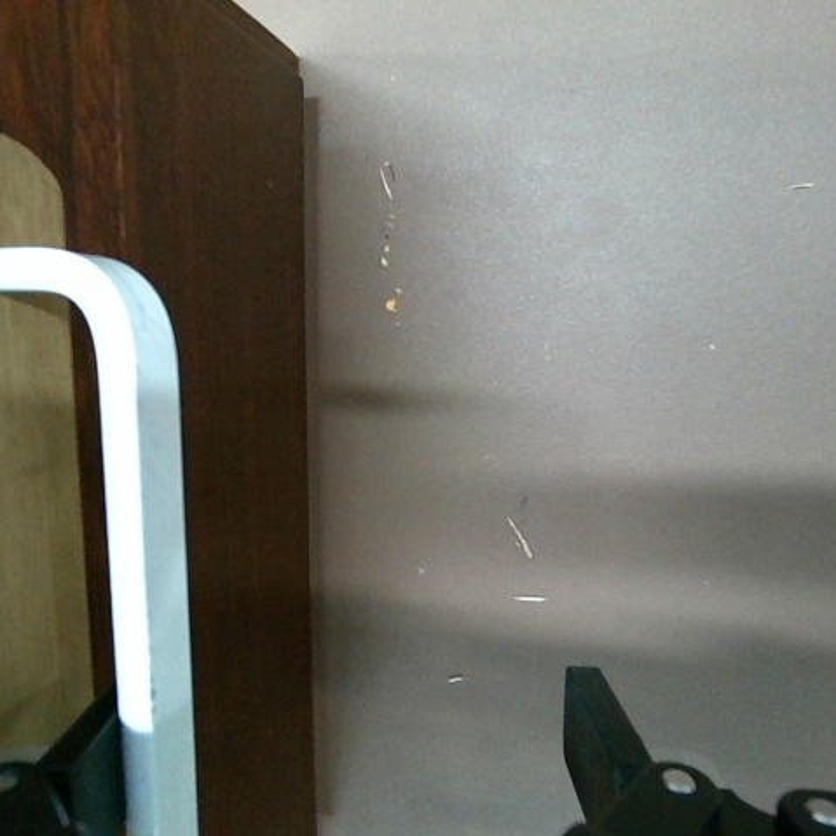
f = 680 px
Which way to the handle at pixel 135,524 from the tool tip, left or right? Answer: left
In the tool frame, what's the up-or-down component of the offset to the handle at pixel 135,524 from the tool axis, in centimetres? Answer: up: 4.9 centimeters
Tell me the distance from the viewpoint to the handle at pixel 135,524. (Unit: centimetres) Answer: 11.7 centimeters
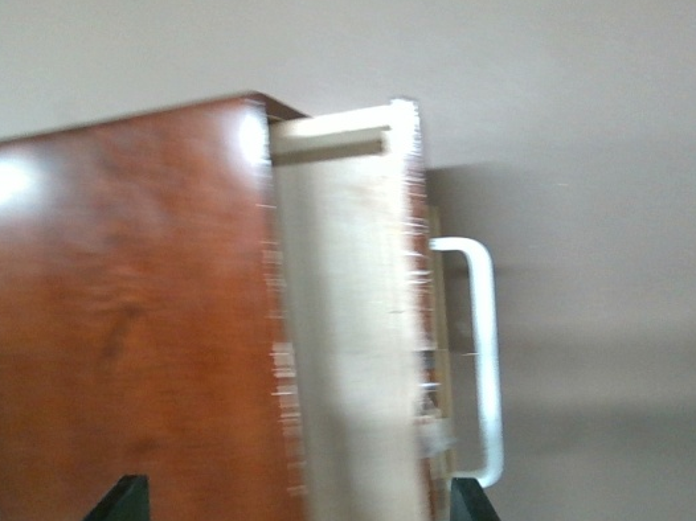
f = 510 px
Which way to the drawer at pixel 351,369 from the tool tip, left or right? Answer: right
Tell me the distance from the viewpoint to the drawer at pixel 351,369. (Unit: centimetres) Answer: 35.3 centimeters
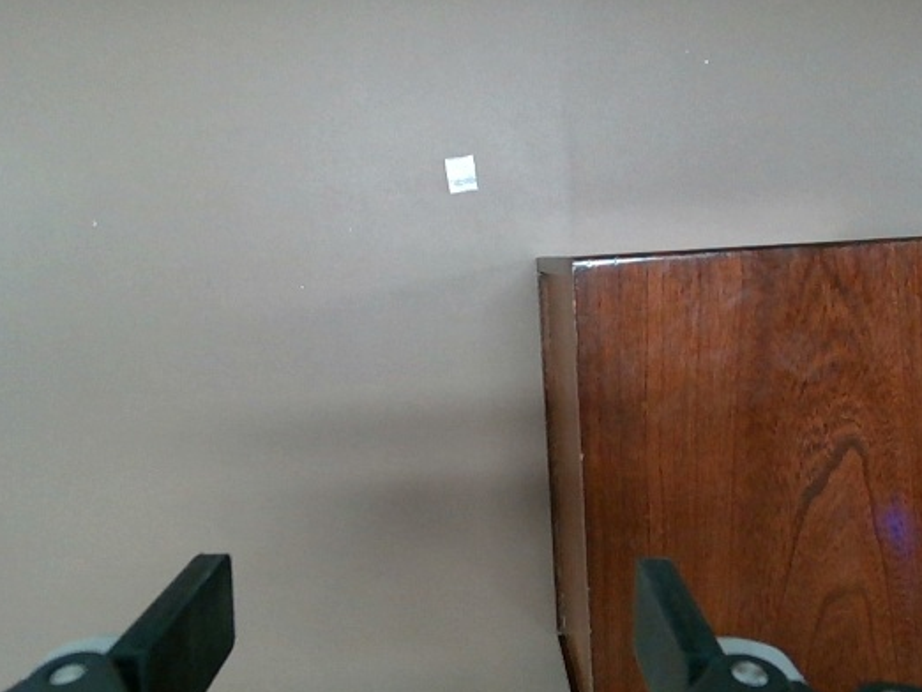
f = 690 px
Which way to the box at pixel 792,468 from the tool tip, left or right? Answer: right
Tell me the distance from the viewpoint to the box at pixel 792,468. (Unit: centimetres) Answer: 39.4 centimeters
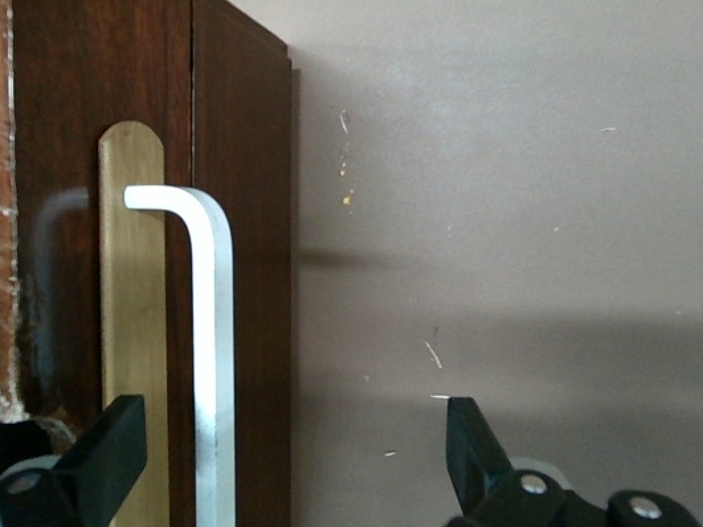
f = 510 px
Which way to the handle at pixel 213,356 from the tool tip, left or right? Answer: left
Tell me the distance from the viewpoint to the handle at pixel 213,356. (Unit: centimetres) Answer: 15.5 centimeters
